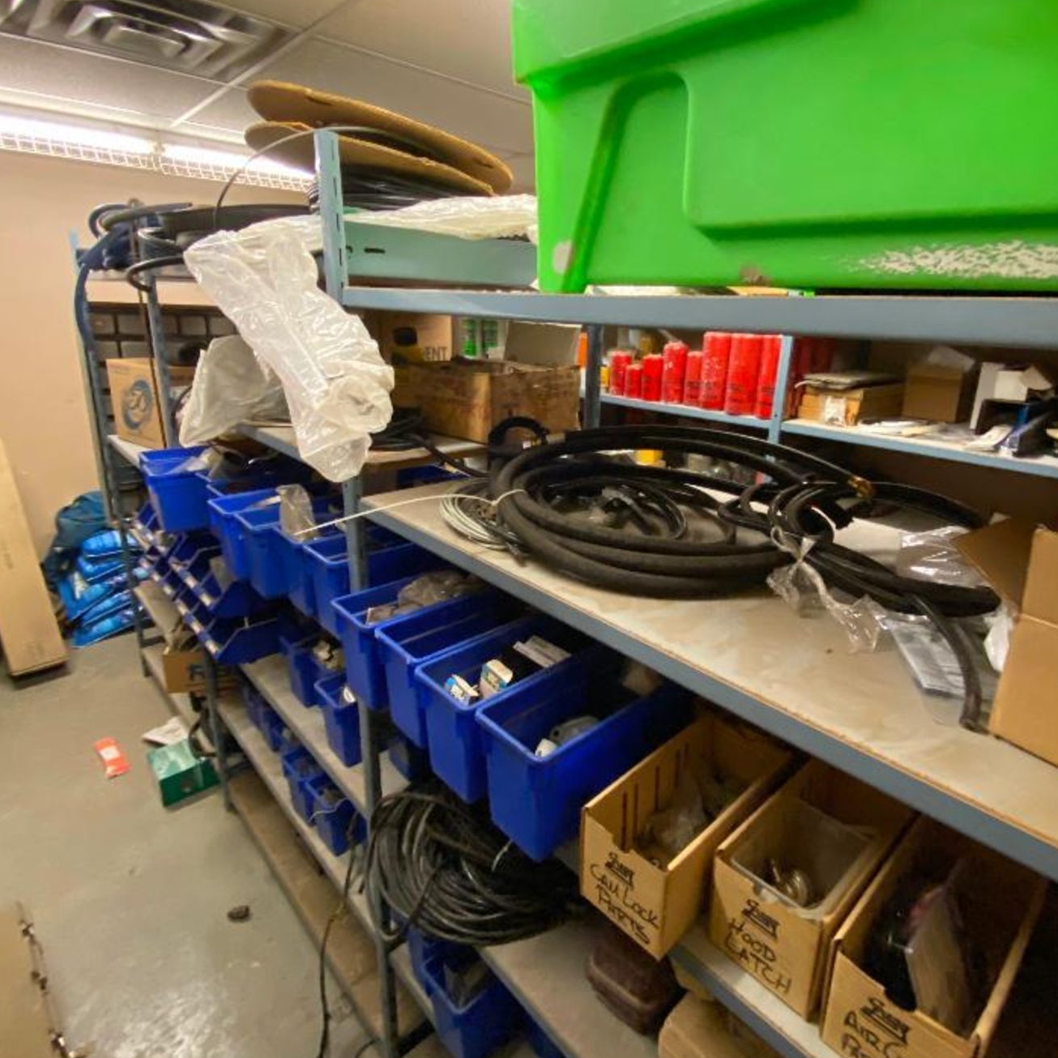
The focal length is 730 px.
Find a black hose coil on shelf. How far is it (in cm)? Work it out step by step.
Position in the image: (727, 509)
Edge pixels: (493, 472), (997, 598)
Apparent size = sqrt((997 - 493)^2 + (598 - 472)^2) = 520 px
Physical size: about 68.5 cm
Distance from the camera = focal length * physical size / apparent size = 730 * 68.5 / 520 = 96.2 cm
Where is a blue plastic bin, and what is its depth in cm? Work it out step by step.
Position in the image: (578, 761)
Edge pixels: (492, 816), (667, 684)
Apparent size = sqrt((667 - 492)^2 + (816 - 684)^2) = 219 px
Physical size: about 26.5 cm
Distance from the camera = focal length * physical size / apparent size = 730 * 26.5 / 219 = 88.3 cm
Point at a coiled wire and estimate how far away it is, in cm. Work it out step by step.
Position in the image: (459, 872)
Edge pixels: (371, 826), (560, 920)
Apparent size = sqrt((560 - 371)^2 + (920 - 826)^2) = 211 px
Physical size: about 31.5 cm
Distance from the camera = focal length * physical size / apparent size = 730 * 31.5 / 211 = 109.0 cm
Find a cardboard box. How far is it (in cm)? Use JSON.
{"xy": [919, 1037], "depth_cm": 64.6}
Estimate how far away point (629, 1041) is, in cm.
99.0
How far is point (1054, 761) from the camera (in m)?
0.58
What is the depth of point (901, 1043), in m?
0.66
